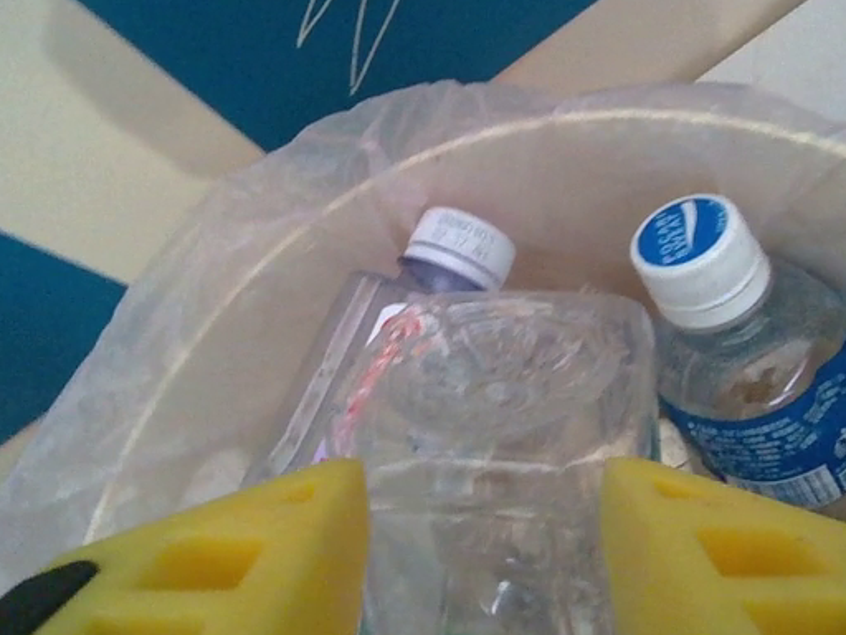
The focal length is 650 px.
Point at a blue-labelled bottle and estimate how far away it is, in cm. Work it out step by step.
Pixel: (772, 369)
Edges: (687, 439), (818, 280)
Apparent size = √((818 − 687)² + (439 − 280)²) = 206 px
True size ≈ 5.8 cm
Distance = focal length × true size / apparent size = 650 × 5.8 / 206 = 18.3 cm
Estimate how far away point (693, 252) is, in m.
0.16
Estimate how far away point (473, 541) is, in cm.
12.5
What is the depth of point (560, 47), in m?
0.42
